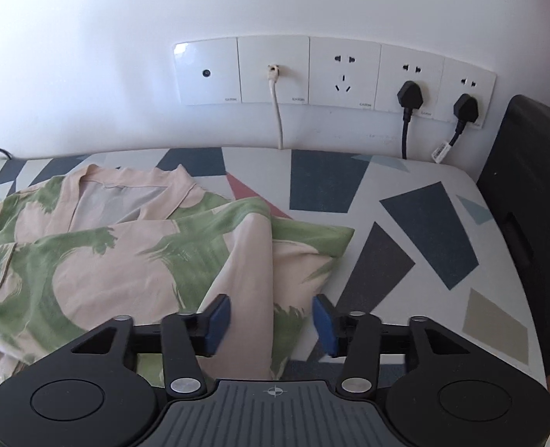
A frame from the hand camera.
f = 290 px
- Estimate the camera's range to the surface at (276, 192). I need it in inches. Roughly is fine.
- Roughly 14 inches from the viewpoint.
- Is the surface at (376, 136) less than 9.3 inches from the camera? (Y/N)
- N.
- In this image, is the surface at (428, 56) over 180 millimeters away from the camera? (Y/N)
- Y.
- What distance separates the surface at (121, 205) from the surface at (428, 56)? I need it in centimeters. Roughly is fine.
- The distance is about 44 centimeters.
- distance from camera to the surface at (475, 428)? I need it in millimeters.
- That's 36 millimeters.
